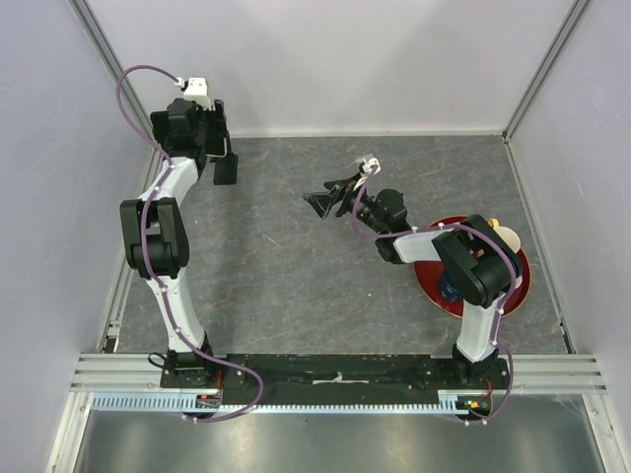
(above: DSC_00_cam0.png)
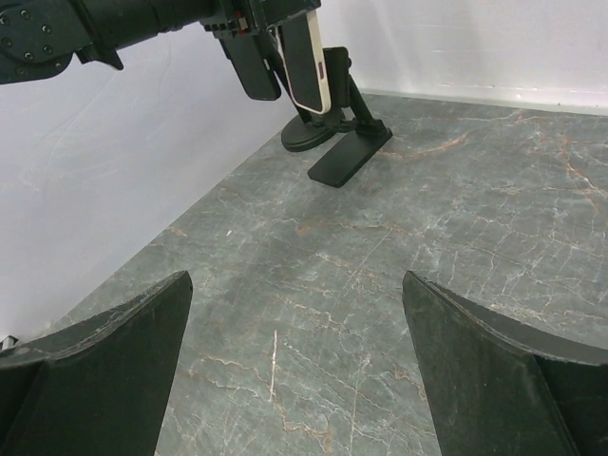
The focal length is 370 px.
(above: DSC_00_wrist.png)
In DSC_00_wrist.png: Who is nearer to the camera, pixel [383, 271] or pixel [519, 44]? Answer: Pixel [383, 271].
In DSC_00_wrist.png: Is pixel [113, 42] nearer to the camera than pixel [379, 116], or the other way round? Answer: Pixel [113, 42].
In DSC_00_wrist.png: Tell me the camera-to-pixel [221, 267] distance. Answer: Around 47.7cm.
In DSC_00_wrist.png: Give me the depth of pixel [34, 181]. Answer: Around 56.5cm.
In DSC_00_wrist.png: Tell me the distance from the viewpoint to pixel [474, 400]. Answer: Around 8.9cm.
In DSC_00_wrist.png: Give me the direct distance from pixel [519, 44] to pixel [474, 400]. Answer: Around 45.1cm.
